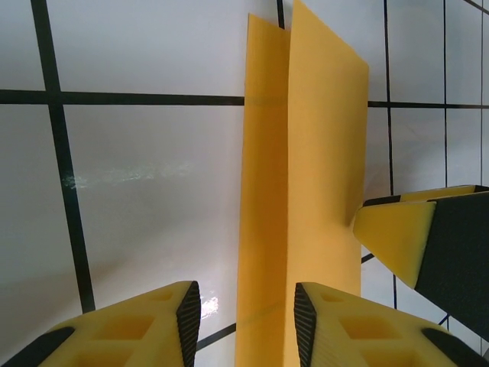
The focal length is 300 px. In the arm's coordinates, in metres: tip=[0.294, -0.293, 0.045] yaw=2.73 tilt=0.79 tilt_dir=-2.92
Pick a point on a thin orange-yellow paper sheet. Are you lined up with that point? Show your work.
Thin orange-yellow paper sheet: at (304, 143)
Where the gripper would land if lowered straight down: (191, 268)
Gap right in the picture ≈ 0.062 m
Gap up in the picture ≈ 0.055 m
Picture right, in the arm's axes = (cos(yaw), sin(yaw)) = (cos(2.73), sin(2.73)) = (-0.916, 0.400)
Picture up, in the arm's axes = (-sin(yaw), cos(yaw)) = (-0.400, -0.916)
Move = gap right × picture right + gap up × picture up = 0.062 × (-0.916, 0.400) + 0.055 × (-0.400, -0.916) = (-0.079, -0.026) m
Goal = tip + move = (0.294, -0.293) + (-0.079, -0.026) = (0.215, -0.319) m
Length of the move = √((-0.079)² + (-0.026)²) = 0.083 m
Lined up (within 0.02 m)? 0.083 ≥ 0.02, so no
